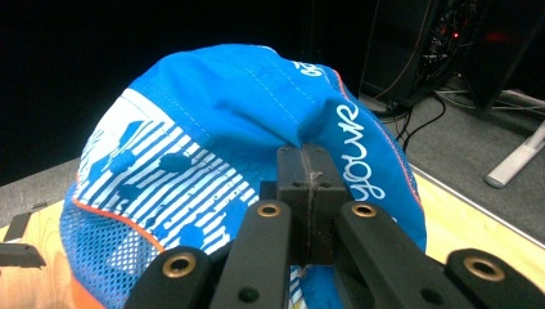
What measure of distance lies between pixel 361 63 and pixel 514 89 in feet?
3.25

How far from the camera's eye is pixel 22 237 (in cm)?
38.3

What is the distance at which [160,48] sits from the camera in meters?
1.12

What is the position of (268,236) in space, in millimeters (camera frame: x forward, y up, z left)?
(65, -19, 1)

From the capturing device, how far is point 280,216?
0.236 ft

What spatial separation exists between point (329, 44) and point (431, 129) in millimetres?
713

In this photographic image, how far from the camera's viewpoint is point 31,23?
0.88m

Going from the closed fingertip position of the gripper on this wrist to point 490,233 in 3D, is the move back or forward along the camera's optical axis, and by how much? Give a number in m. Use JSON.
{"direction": "forward", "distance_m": 0.250}

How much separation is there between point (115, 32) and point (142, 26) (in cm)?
9.8

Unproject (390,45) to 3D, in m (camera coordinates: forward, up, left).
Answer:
(1.294, 0.510, -0.554)

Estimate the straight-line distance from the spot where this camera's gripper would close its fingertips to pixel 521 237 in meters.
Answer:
0.41

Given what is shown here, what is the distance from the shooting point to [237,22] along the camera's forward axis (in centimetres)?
121.3

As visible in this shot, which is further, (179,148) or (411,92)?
(411,92)

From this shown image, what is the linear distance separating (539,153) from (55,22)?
2080 mm

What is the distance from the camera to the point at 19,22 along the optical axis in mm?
858

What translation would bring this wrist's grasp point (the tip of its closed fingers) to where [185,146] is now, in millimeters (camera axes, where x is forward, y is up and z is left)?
(3, 12, 44)

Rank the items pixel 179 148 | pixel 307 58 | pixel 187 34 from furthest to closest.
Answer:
pixel 307 58 → pixel 187 34 → pixel 179 148

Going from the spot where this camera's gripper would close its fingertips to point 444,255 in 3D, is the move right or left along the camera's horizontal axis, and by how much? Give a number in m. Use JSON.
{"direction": "right", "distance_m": 0.205}

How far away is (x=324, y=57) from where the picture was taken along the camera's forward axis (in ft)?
4.92

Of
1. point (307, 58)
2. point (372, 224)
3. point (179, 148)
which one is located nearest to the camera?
point (372, 224)

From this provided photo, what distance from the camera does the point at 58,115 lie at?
1.08m

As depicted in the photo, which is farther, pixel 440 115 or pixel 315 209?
pixel 440 115

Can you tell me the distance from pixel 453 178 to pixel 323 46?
88.8 centimetres

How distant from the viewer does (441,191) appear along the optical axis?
41.7 cm

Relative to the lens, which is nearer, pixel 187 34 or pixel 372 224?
pixel 372 224

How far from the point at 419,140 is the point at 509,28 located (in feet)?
1.99

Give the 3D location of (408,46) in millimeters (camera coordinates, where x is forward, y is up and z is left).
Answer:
(1252, 488, -618)
